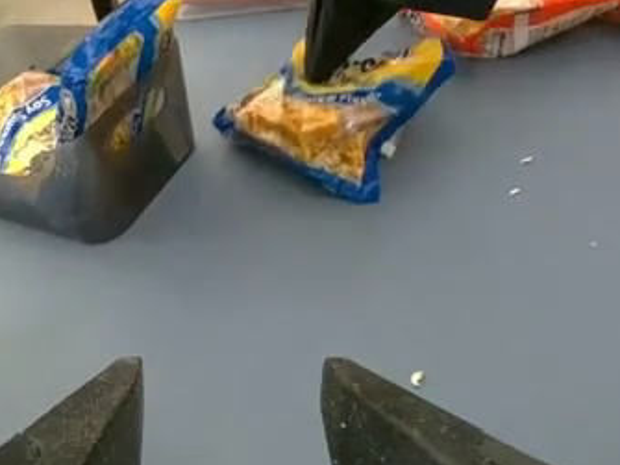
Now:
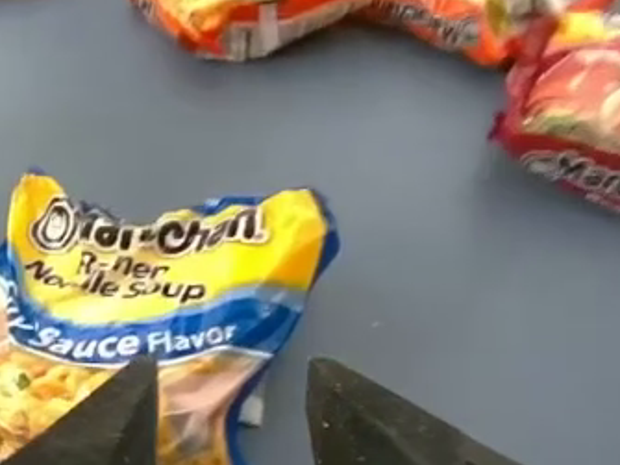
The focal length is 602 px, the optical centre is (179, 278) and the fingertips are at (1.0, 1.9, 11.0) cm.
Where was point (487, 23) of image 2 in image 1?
out of view
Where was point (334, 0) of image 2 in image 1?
[581, 7]
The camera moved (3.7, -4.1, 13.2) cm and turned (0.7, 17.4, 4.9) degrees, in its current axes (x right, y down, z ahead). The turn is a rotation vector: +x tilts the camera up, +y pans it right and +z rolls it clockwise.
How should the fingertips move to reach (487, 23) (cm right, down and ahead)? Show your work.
Match in image 1: out of view, so can't triangulate
Depth by eye ≈ 27.7 cm
Right of the camera ≈ 14.4 cm
Down from the camera ≈ -11.9 cm
Offset = (right, down, depth) - fingertips = (14.4, -11.9, 27.7) - (1.0, 1.9, 11.0) = (13.4, -13.8, 16.7) cm
Would the fingertips close on that exact spot? no
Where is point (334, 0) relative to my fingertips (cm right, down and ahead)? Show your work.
Match in image 1: (581, 7)
Lens distortion: small
With the camera's turn undone = (581, 7) rotated by (-0.7, -17.4, -4.9) degrees = (334, 28)
Shift in y = 28 - 0 = 28 px
Pixels from centre = 28 - 278 = -250 px
Depth = (focal length × move down - pixels from centre × move ahead) / shift = (602 × (-4.1) - (-250) × 13.2) / 28 = (-2468.2 - (-3300)) / 28 = 831.8 / 28 = 29.7 cm
Right of the camera = (x - centre x) × depth / focal length = (334 - 179) × 29.7 / 602 = 7.6 cm
Down from the camera = (y - centre y) × depth / focal length = (0 - 278) × 29.7 / 602 = -13.7 cm
Offset = (right, down, depth) - fingertips = (7.6, -13.7, 29.7) - (1.0, 1.9, 11.0) = (6.6, -15.6, 18.7) cm
Would the fingertips close on that exact spot? no
